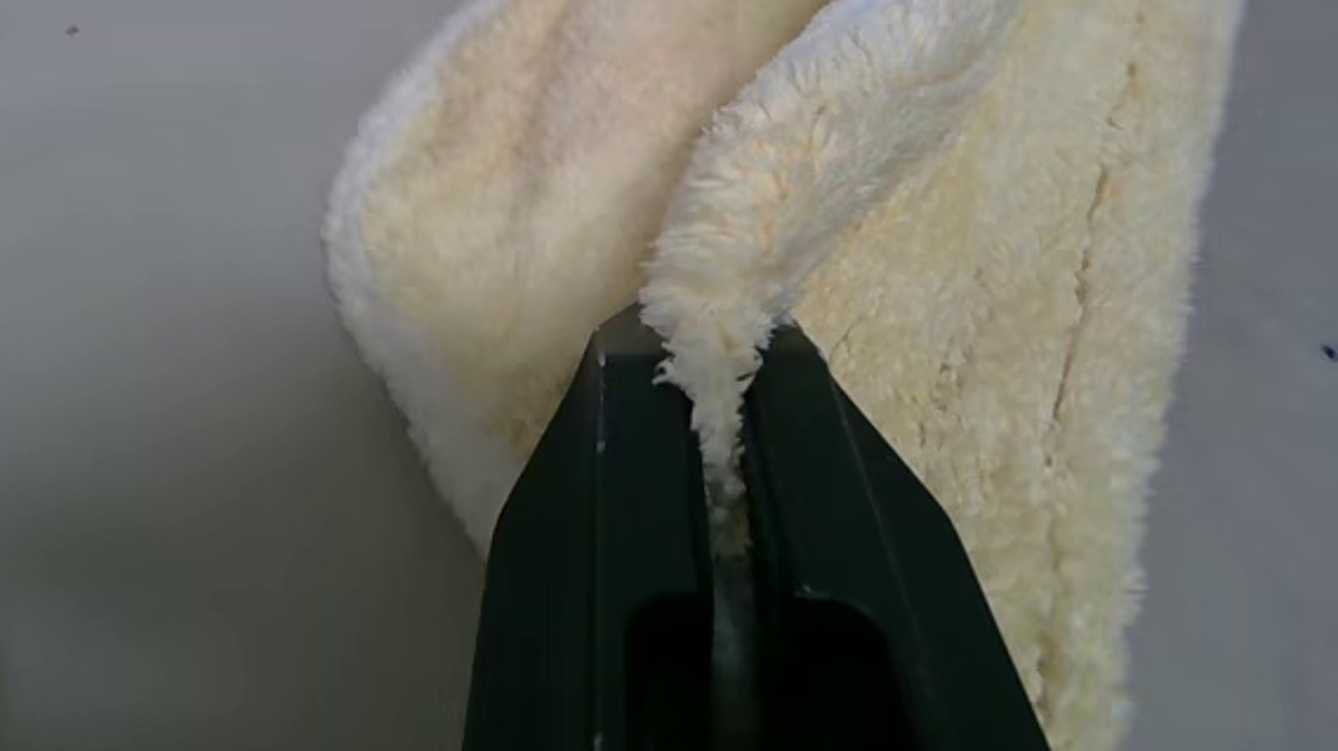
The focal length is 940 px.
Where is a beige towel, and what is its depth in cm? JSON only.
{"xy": [870, 67], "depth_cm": 9.2}
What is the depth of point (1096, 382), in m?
0.104
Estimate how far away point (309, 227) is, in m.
0.130
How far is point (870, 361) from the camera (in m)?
0.096
